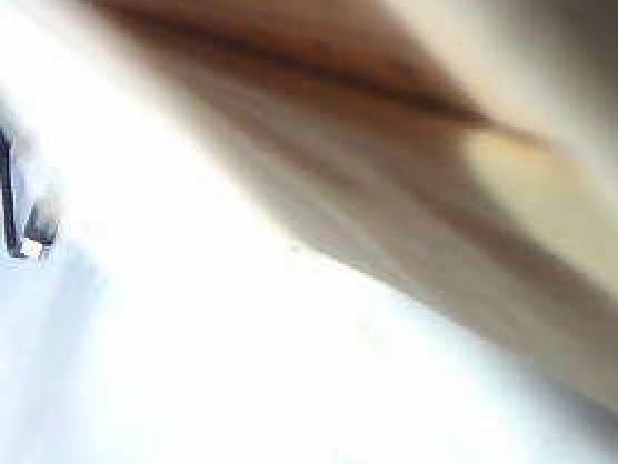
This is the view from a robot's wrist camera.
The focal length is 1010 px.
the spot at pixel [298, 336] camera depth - 236 mm
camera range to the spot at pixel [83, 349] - 358 mm
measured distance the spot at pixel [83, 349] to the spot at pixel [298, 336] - 143 mm
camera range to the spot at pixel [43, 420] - 375 mm
